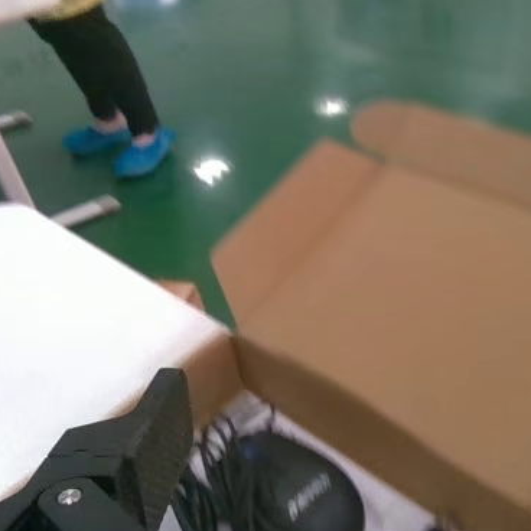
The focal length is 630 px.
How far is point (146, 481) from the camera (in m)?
0.118
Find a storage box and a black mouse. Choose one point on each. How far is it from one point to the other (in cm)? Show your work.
Storage box: at (463, 260), depth: about 37.6 cm
Black mouse: at (318, 502), depth: about 32.2 cm
Difference across the image: about 15.6 cm
Depth difference = 37.6 - 32.2 = 5.4 cm
Distance = sqrt(difference across the image^2 + depth difference^2) = sqrt(15.6^2 + 5.4^2) = 16.5 cm
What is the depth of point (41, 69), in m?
2.590
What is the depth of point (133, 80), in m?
1.838
